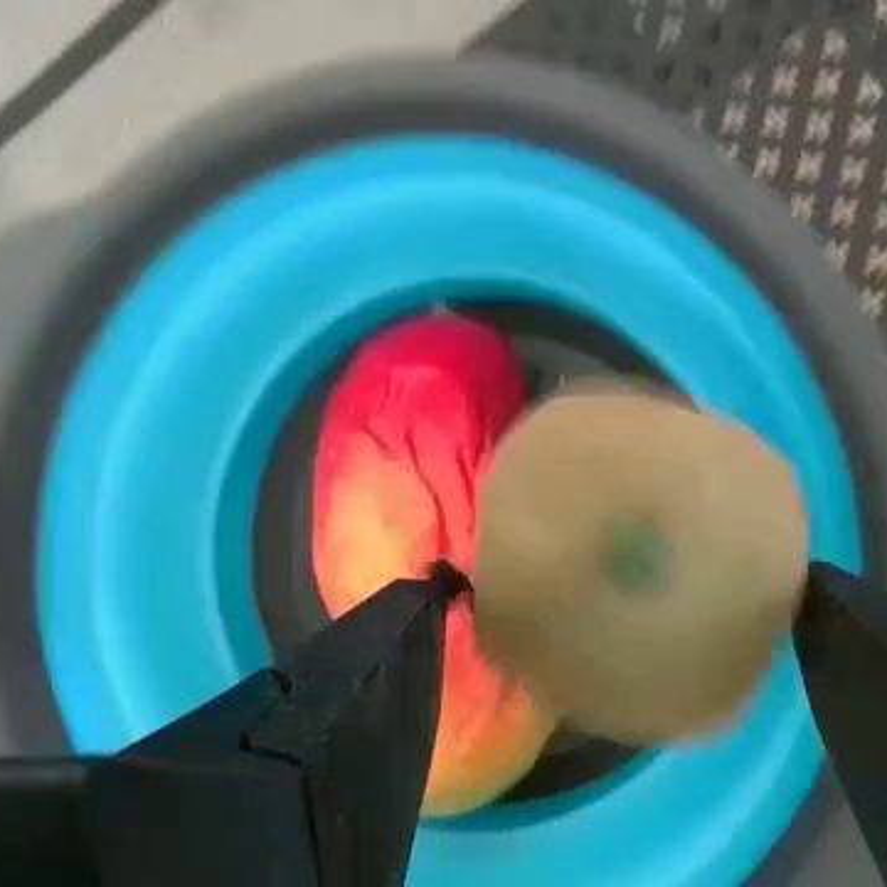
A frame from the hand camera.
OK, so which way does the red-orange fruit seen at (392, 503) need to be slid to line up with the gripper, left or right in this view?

Right

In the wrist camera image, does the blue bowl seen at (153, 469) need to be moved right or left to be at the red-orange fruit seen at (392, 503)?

Right

